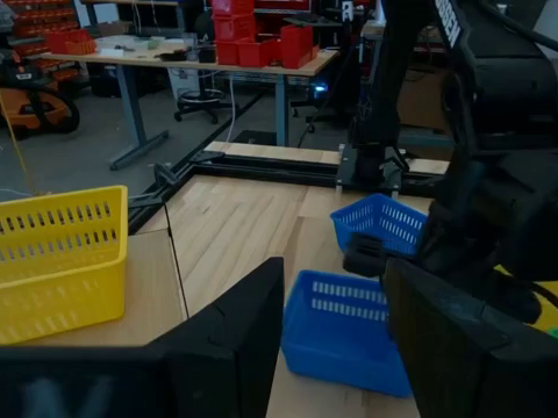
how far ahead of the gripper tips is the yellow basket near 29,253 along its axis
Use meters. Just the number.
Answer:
0.189
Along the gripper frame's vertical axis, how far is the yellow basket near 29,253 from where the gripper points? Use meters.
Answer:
down: 0.086
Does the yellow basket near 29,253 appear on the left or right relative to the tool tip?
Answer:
left
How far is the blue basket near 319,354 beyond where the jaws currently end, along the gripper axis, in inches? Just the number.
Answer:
7.9
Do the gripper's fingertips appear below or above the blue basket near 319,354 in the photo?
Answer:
above
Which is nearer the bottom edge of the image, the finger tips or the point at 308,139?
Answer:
the finger tips
